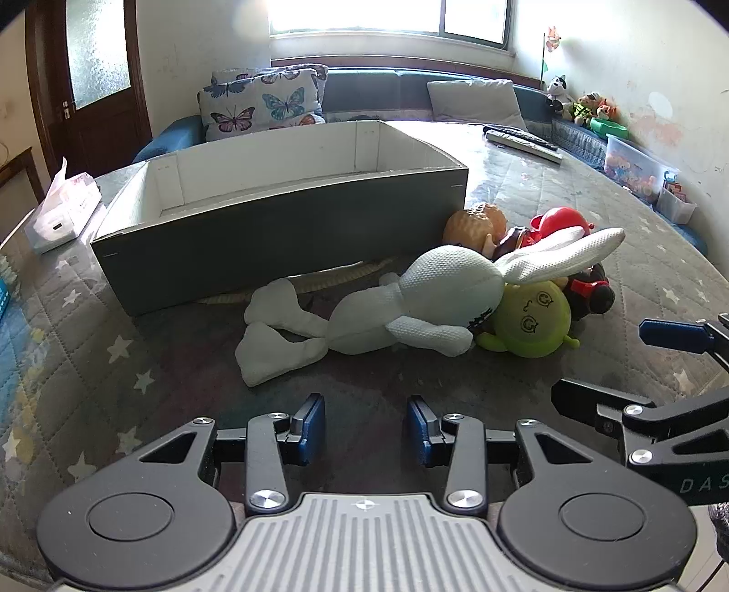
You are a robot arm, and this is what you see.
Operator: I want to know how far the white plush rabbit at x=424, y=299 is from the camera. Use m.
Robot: The white plush rabbit at x=424, y=299 sits about 0.172 metres away.
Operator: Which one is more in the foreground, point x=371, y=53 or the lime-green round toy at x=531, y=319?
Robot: The lime-green round toy at x=531, y=319 is closer to the camera.
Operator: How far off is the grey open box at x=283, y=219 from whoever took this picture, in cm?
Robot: 20.5 centimetres, roughly.
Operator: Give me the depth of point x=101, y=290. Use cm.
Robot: Its depth is about 23.4 centimetres.
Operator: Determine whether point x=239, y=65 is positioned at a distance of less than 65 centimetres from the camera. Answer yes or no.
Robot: no
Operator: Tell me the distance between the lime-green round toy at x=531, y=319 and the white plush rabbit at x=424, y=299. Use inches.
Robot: Close to 2.4 inches.
